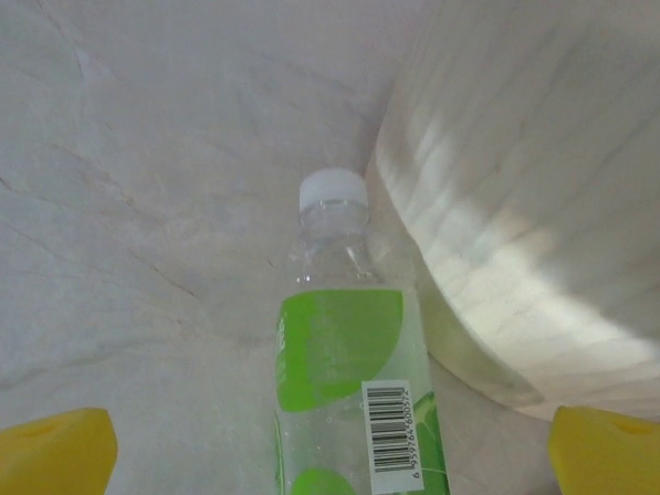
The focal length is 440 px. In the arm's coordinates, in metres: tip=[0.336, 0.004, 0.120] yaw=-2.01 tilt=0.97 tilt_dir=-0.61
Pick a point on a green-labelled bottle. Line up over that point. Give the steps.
Green-labelled bottle: at (351, 409)
Spot straight below the gripper: (291, 454)
Offset right in the image ~ 0.018 m
Offset up in the image ~ 0.013 m
Image right, in the arm's axes = (cos(yaw), sin(yaw)) = (cos(-2.01), sin(-2.01)) = (-0.425, -0.905)
Image up, in the arm's axes = (-sin(yaw), cos(yaw)) = (0.905, -0.425)
Move = offset right * image right + offset up * image up = 0.018 * (-0.425, -0.905) + 0.013 * (0.905, -0.425) = (0.004, -0.022) m
New position = tip + move = (0.336, 0.004) + (0.004, -0.022) = (0.340, -0.018) m
Length of the move = sqrt(0.004**2 + (-0.022)**2) = 0.022 m
Lined up before the move (within 0.02 m)? 0.022 >= 0.02, so no
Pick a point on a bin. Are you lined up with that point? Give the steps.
Bin: at (533, 199)
Spot straight below the gripper: (291, 454)
Offset right in the image ~ 0.052 m
Offset up in the image ~ 0.056 m
Image right, in the arm's axes = (cos(yaw), sin(yaw)) = (cos(-2.01), sin(-2.01)) = (-0.425, -0.905)
Image up, in the arm's axes = (-sin(yaw), cos(yaw)) = (0.905, -0.425)
Move = offset right * image right + offset up * image up = 0.052 * (-0.425, -0.905) + 0.056 * (0.905, -0.425) = (0.029, -0.071) m
New position = tip + move = (0.336, 0.004) + (0.029, -0.071) = (0.365, -0.067) m
Length of the move = sqrt(0.029**2 + (-0.071)**2) = 0.077 m
Lined up (within 0.02 m)? 0.077 >= 0.02, so no
